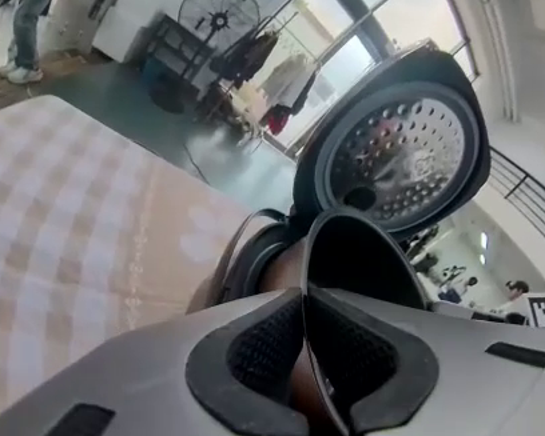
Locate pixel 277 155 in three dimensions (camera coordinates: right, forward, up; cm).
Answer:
(6.8, 339.5, 108.5)

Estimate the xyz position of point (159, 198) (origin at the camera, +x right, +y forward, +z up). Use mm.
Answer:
(-226, 385, 35)

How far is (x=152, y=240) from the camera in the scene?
0.330 m

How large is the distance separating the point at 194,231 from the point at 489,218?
5.070 m

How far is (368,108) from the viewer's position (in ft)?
0.549

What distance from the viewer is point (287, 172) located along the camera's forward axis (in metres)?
3.212

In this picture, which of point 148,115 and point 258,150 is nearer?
point 148,115

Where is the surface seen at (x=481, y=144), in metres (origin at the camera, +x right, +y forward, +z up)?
(0.268, 0.168, 0.088)

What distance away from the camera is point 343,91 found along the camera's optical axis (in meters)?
2.845

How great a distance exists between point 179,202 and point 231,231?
0.435 ft

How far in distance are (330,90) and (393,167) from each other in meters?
3.398

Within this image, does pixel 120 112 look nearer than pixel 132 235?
No

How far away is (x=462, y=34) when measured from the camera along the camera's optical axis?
6.053 ft

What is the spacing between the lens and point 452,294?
1.743 metres

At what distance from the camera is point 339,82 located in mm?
2725

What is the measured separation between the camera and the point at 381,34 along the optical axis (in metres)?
2.096

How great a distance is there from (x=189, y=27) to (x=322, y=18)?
183.5 cm

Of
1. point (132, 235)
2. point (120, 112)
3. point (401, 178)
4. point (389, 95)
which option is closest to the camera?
point (389, 95)

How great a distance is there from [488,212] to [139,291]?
5.060 m

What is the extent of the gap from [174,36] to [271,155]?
86.14 inches

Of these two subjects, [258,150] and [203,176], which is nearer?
[203,176]

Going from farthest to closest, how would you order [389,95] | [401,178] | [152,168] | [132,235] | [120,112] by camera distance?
[120,112] > [152,168] > [132,235] > [401,178] > [389,95]

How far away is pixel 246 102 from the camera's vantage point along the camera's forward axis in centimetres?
267.4
